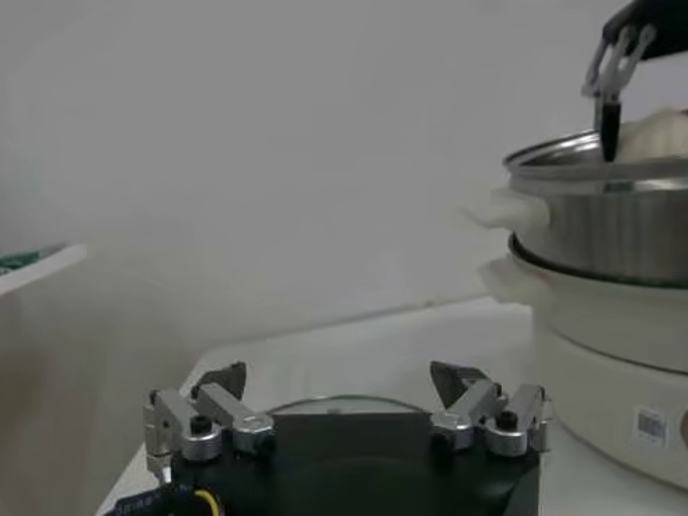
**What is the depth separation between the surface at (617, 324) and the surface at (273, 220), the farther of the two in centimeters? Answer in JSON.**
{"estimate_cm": 37.4}

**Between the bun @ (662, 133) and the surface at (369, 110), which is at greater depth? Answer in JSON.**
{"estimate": "surface at (369, 110)"}

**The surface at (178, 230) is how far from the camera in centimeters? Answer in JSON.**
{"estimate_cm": 68.3}

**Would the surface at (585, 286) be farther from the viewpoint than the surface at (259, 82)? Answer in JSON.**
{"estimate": false}

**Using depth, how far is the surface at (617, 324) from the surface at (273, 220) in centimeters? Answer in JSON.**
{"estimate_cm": 47.6}

